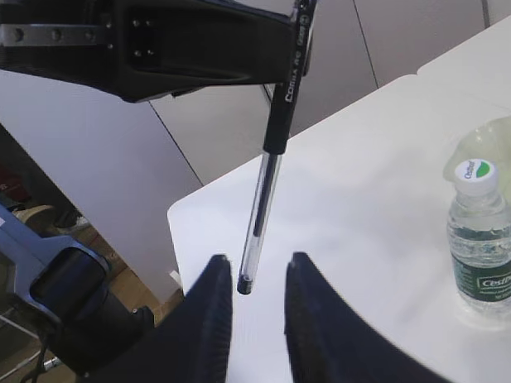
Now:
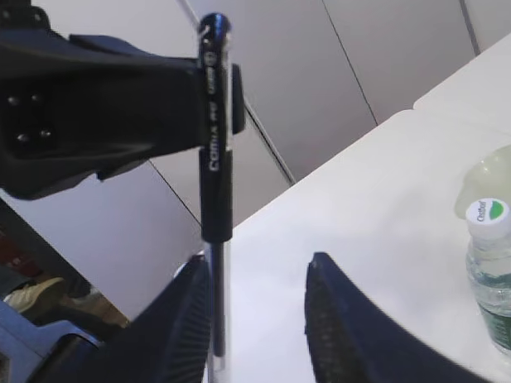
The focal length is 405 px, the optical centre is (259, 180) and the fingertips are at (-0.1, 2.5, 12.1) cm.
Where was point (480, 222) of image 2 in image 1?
[467, 179]
